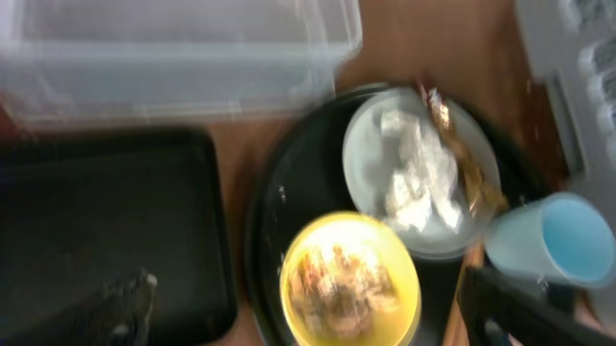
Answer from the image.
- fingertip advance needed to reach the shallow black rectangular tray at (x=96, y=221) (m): 0.16
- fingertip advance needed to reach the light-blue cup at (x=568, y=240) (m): 0.17
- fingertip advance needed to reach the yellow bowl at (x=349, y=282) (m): 0.15
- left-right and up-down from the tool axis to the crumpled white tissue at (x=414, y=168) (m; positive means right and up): [+0.12, -0.08]
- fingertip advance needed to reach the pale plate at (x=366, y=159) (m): 0.25
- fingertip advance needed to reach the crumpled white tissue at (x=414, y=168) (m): 0.25
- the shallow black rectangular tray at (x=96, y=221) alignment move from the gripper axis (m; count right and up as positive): [-0.19, -0.09]
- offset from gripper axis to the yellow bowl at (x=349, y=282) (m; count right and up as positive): [+0.04, -0.15]
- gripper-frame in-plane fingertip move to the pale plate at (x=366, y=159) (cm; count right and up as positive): [+6, -7]
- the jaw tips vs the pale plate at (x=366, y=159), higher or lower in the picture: lower
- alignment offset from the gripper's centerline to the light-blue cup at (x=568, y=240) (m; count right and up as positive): [+0.25, -0.12]
